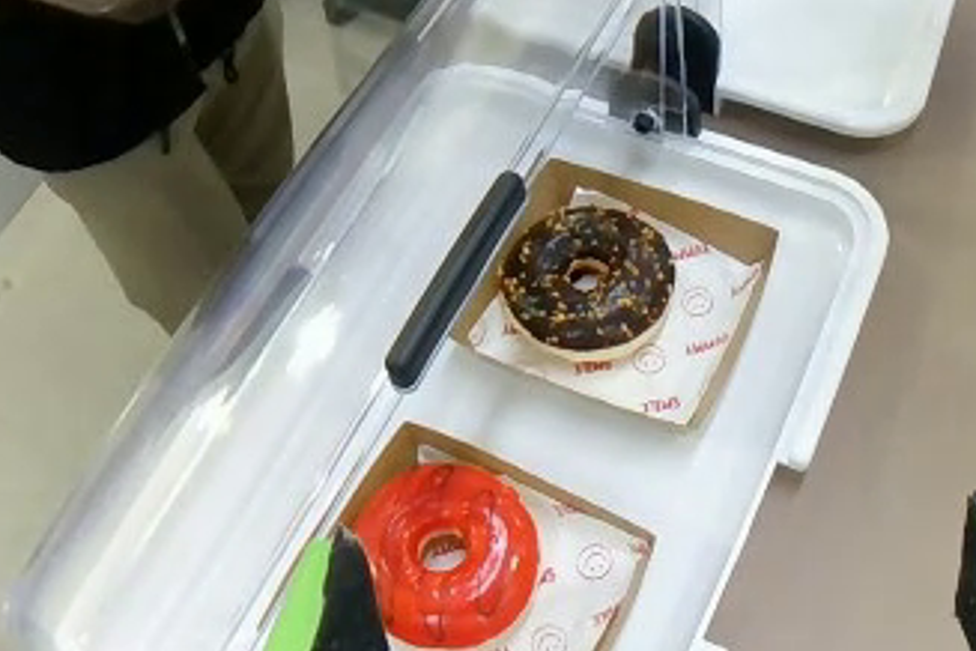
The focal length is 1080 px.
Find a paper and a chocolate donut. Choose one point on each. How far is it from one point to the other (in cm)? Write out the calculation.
Paper: pixel (664, 380), depth ≈ 56.9 cm
Chocolate donut: pixel (589, 276), depth ≈ 60.3 cm
Difference across the image ≈ 6.6 cm
Depth difference = 60.3 - 56.9 = 3.4 cm
Straight-line distance = √(difference across the image² + depth difference²) = √(6.6² + 3.4²) = 7.4 cm
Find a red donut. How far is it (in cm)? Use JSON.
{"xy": [443, 509], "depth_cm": 51.4}
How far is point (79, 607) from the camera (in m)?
0.49
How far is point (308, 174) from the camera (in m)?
0.65
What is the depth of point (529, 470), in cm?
54.5
